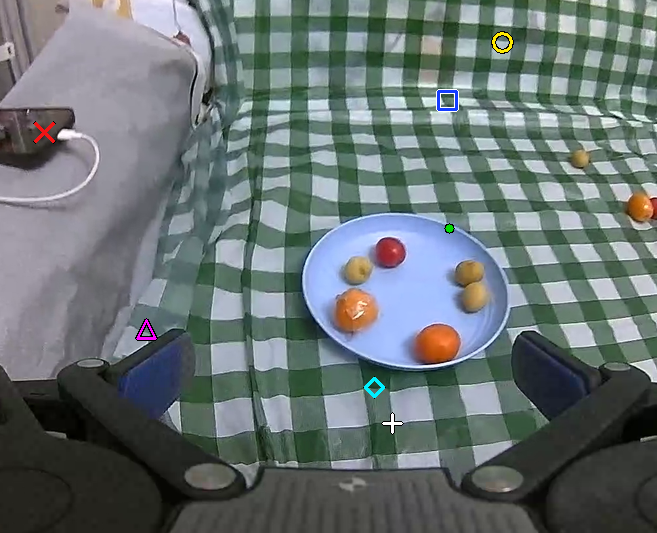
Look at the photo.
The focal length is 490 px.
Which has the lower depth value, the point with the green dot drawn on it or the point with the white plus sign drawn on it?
point with the white plus sign drawn on it
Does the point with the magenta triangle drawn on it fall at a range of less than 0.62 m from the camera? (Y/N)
Y.
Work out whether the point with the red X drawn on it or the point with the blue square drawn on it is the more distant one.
point with the blue square drawn on it
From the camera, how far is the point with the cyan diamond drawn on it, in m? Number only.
0.39
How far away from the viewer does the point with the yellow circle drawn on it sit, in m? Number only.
0.71
